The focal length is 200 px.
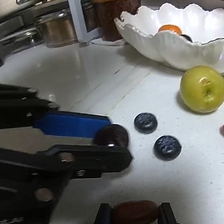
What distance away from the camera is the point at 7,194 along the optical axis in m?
0.067

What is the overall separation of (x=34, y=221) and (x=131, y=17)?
372 mm

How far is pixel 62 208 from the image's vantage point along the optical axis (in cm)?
13.9

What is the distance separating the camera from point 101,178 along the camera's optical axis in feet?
0.508

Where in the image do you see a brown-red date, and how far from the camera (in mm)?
(135, 218), 108 mm

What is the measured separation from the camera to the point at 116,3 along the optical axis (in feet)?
1.185

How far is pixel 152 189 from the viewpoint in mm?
138

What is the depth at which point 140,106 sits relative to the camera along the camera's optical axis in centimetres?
22.2

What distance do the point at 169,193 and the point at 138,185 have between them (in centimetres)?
2.5

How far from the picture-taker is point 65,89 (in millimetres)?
291

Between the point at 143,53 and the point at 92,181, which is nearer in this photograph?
the point at 92,181

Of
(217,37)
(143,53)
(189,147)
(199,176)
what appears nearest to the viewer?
(199,176)

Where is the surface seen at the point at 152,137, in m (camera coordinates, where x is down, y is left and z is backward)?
(0.023, -0.037, -0.181)

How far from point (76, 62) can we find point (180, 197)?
309 mm

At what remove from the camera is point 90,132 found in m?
0.151

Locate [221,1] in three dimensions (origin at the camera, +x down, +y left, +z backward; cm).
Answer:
(-26.6, -23.0, -35.8)

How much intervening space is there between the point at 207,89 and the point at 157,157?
0.080 metres

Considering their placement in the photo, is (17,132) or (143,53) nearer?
(17,132)
